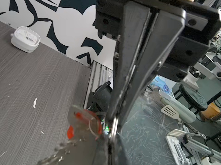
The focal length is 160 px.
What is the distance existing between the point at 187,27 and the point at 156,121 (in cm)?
68.1

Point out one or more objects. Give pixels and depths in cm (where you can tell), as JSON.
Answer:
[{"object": "keyring", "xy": [113, 127]}, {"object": "red key", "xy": [70, 133]}, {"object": "small white square clock", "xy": [25, 39], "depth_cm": 57.3}]

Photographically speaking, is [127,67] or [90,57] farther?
[90,57]

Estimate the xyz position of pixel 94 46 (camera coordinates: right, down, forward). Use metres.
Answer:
(-0.079, -0.168, 0.752)

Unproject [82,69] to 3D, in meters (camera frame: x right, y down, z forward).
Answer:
(-0.129, -0.060, 0.708)

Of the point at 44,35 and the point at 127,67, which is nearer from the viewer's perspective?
the point at 127,67

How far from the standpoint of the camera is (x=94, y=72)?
739mm

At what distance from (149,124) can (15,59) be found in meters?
0.592

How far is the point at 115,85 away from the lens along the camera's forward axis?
0.317 ft

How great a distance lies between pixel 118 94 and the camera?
94 mm

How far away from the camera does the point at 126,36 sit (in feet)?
0.333

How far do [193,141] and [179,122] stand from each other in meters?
0.098

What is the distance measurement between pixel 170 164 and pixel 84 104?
1.258 ft

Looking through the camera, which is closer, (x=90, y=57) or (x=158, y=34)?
(x=158, y=34)

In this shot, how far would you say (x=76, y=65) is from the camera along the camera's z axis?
2.302 feet

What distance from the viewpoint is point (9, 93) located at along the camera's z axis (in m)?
0.460

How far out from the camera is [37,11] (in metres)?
0.652

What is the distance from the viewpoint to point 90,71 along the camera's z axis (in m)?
0.734
